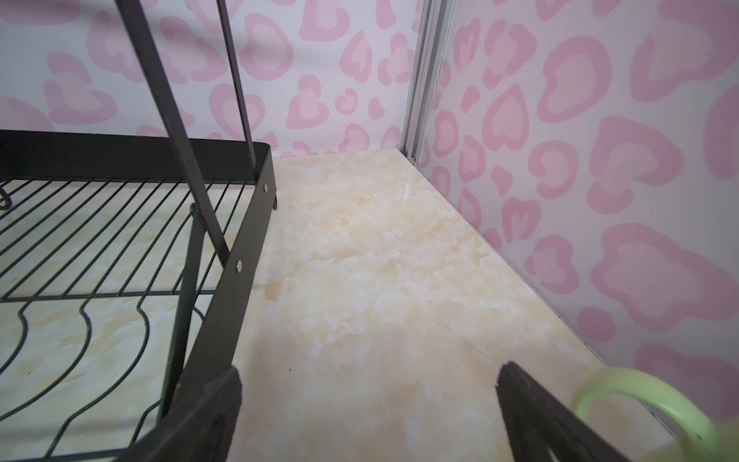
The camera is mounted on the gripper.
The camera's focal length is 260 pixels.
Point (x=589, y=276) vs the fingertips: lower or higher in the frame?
Higher.
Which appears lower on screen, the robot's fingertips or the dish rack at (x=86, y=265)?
The robot's fingertips.
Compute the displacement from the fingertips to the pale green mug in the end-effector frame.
0.112 m right, 0.012 m down, 0.005 m forward.
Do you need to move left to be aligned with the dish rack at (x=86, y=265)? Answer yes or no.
Yes.
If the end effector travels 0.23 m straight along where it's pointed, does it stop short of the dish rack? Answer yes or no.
No.
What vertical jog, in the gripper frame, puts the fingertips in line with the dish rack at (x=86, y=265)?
0.032 m down.
